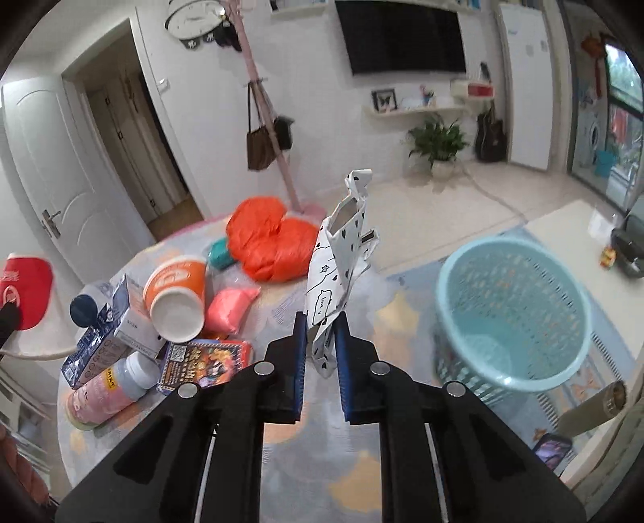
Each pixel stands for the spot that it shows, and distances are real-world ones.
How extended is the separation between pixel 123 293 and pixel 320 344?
25.3cm

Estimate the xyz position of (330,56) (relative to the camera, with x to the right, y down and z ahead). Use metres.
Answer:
(0.057, -1.345, 1.214)

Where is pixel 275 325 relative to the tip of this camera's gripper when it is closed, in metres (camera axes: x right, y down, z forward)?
(-0.044, 0.022, 0.091)

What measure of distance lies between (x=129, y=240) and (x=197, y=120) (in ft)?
3.715

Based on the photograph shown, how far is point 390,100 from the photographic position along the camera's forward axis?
4.839 feet

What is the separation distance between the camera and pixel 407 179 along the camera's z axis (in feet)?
6.030

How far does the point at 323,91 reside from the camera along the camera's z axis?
137.1cm

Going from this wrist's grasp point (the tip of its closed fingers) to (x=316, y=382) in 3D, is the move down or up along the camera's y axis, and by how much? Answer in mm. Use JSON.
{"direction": "down", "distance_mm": 57}

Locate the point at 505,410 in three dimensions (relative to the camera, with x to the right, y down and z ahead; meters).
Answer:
(0.365, 0.298, 0.322)

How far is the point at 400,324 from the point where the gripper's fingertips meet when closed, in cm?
9.3

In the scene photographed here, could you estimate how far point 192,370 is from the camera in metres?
0.179

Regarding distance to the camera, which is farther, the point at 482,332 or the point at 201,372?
the point at 482,332

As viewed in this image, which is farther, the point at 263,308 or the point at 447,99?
the point at 447,99

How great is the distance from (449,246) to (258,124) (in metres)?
1.333

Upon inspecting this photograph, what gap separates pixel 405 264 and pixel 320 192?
942 millimetres

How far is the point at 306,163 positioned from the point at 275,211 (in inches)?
60.15

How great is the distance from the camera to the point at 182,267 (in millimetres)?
237

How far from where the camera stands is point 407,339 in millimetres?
186

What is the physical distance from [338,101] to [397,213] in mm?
868

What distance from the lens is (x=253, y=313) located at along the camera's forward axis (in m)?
0.236

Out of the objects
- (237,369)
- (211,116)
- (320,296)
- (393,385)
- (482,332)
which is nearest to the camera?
(393,385)

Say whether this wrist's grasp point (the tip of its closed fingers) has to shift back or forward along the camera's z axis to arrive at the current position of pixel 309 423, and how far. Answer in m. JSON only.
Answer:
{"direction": "forward", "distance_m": 0.024}

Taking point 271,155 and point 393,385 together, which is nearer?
point 393,385

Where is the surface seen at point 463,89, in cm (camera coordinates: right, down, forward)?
(114.1, -139.0, 139.7)

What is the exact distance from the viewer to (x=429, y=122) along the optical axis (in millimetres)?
1589

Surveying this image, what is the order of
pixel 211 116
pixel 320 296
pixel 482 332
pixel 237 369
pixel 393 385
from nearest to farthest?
pixel 393 385
pixel 320 296
pixel 237 369
pixel 482 332
pixel 211 116

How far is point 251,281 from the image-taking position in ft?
0.882
